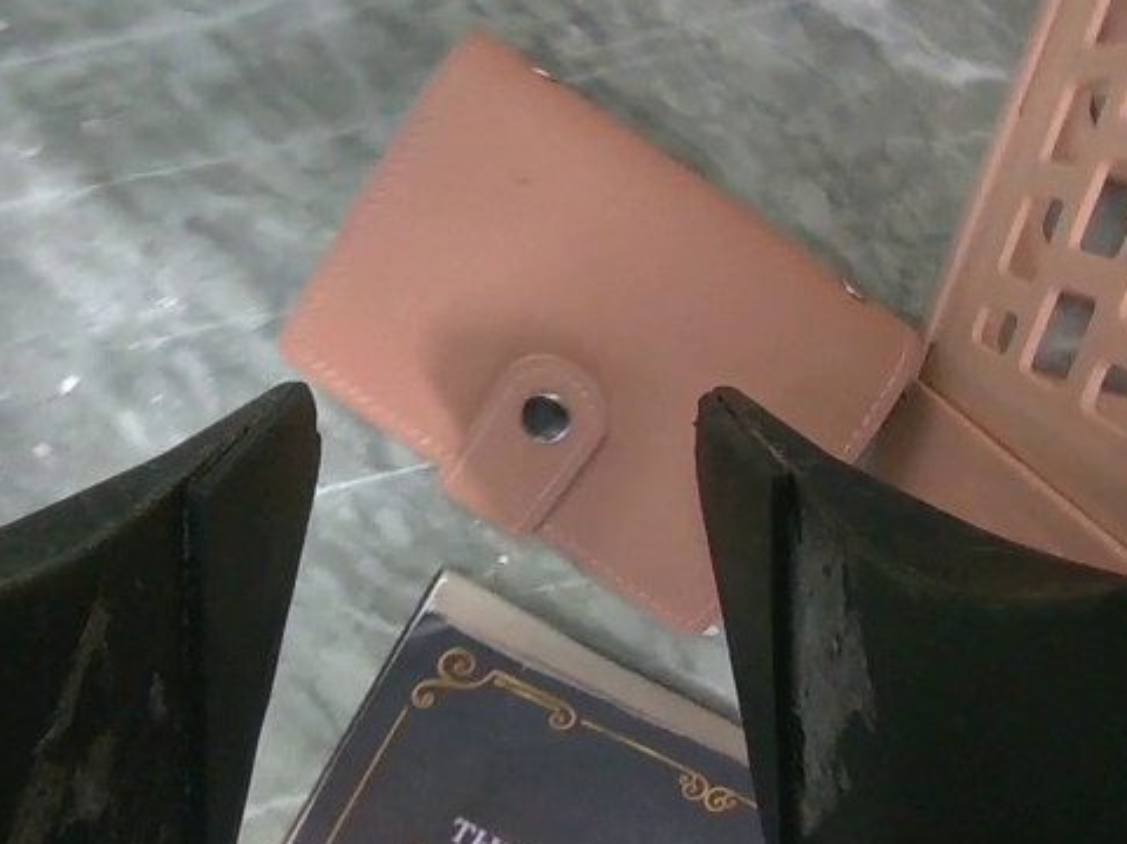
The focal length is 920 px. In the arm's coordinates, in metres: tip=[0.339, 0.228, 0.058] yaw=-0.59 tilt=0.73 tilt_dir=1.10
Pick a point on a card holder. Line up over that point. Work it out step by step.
Card holder: at (530, 296)
Where the gripper would land: (535, 362)
Gap right in the picture ≈ -0.002 m
Gap up in the picture ≈ 0.012 m
Picture right, in the arm's axes = (cos(yaw), sin(yaw)) = (cos(-0.59), sin(-0.59)) = (0.831, -0.556)
Picture up, in the arm's axes = (-sin(yaw), cos(yaw)) = (0.556, 0.831)
Move = gap right × picture right + gap up × picture up = -0.002 × (0.831, -0.556) + 0.012 × (0.556, 0.831) = (0.005, 0.011) m
Goal = tip + move = (0.339, 0.228) + (0.005, 0.011) = (0.344, 0.239) m
Length of the move = √(0.005² + 0.011²) = 0.012 m
Lined up before moving (within 0.02 m)? 0.012 < 0.02, so yes
